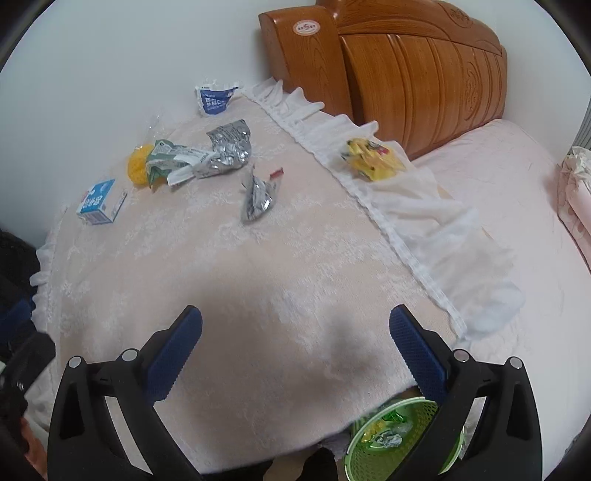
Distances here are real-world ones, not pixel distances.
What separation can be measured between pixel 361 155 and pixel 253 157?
152 mm

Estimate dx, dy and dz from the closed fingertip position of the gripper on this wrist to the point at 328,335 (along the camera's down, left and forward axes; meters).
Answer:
(0.034, -0.025, 0.036)

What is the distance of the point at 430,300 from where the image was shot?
16.2cm

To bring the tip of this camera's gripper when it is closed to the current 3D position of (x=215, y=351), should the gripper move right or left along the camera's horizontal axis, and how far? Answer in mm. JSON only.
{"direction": "left", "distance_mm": 69}

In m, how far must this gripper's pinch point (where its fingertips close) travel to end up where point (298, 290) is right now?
0.060

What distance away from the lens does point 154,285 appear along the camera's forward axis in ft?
0.707

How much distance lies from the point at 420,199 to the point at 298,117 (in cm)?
23.6

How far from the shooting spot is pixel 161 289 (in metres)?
0.211

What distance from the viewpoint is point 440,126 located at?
0.596 meters

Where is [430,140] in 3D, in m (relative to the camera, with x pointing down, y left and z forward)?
(-0.359, -0.471, 0.628)

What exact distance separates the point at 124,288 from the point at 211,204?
157 millimetres

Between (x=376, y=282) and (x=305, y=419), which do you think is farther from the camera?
(x=376, y=282)

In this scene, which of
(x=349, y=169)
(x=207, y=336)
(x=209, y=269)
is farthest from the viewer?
(x=349, y=169)

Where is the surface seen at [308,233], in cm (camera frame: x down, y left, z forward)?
(-1.0, -1.3, 21.6)

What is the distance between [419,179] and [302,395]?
23.0cm

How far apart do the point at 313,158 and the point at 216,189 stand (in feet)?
0.425

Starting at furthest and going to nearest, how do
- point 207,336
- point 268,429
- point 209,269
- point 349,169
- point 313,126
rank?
point 313,126, point 349,169, point 209,269, point 207,336, point 268,429

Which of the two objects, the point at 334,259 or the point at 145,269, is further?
the point at 145,269

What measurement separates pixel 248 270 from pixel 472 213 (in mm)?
222

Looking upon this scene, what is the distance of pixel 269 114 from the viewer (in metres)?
0.359

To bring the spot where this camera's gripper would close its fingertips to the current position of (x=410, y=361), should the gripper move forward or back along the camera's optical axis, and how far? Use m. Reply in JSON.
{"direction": "back", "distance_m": 0.048}

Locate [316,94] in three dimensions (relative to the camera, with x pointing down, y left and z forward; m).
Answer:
(-0.315, -0.045, 0.406)

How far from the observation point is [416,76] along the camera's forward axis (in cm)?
42.3

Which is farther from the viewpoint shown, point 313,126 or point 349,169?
point 313,126

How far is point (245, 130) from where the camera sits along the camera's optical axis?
0.290m

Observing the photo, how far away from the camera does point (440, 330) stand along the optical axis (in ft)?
0.484

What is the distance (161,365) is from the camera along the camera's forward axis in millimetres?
65
